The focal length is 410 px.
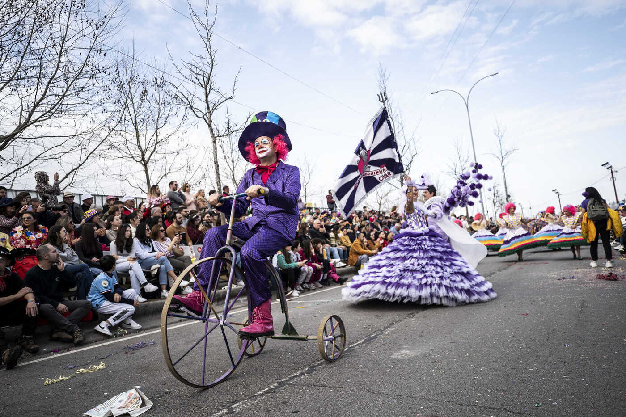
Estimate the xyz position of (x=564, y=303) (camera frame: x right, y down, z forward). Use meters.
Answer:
(3.63, 1.37, 5.98)

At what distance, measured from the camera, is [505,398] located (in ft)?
9.30

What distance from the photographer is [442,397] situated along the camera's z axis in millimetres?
2910

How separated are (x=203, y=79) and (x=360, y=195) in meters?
9.81

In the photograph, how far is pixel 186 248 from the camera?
933 cm

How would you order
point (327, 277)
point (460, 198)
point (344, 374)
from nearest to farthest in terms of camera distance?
1. point (344, 374)
2. point (460, 198)
3. point (327, 277)

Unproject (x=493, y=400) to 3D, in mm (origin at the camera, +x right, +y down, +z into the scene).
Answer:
(1223, 1301, 2811)

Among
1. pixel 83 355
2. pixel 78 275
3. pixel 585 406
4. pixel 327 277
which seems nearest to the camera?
pixel 585 406

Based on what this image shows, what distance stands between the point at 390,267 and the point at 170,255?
15.3 ft

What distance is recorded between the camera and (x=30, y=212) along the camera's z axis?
743 cm

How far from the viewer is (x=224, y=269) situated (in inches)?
249

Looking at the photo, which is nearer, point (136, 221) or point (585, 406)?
point (585, 406)

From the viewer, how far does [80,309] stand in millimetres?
5930

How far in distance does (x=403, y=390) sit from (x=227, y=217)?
2333 mm

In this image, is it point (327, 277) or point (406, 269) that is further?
point (327, 277)

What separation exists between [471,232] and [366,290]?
63.3ft

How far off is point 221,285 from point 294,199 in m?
6.67

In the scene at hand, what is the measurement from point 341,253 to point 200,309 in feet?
37.9

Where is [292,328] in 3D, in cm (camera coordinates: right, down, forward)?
(-20, 119, 410)

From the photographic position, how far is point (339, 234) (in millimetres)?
15438

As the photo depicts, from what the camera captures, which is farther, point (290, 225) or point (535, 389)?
point (290, 225)

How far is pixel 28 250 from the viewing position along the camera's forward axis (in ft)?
20.8

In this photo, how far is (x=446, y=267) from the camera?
6.52 metres
